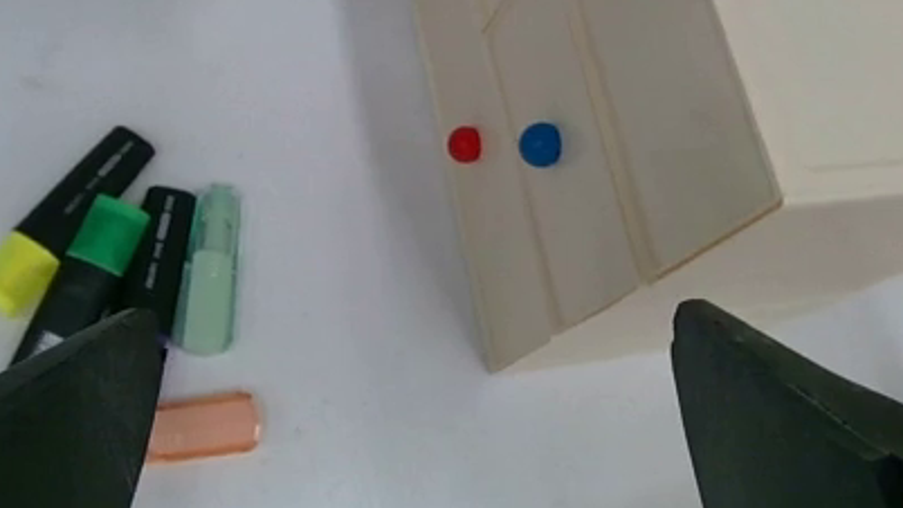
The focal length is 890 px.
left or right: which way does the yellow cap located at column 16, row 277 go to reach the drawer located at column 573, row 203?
right
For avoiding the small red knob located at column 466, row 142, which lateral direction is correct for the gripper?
left
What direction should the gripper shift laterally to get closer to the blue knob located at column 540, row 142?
right
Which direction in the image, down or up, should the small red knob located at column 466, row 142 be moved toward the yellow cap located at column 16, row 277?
down
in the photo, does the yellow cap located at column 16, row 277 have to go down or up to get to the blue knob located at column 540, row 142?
up
